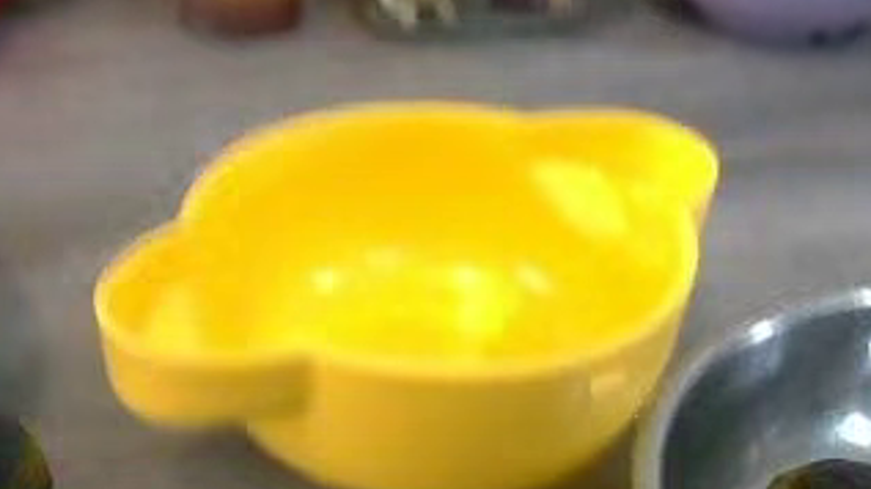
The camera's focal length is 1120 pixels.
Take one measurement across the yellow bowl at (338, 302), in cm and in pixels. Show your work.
True size ≈ 11.1 cm
Edge pixels: (97, 293), (679, 315)
Size in the image = √((679 − 97)² + (315 − 293)²) = 582 px
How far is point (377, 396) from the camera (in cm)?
20.2
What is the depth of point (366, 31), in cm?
45.3
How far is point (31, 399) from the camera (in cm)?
27.7
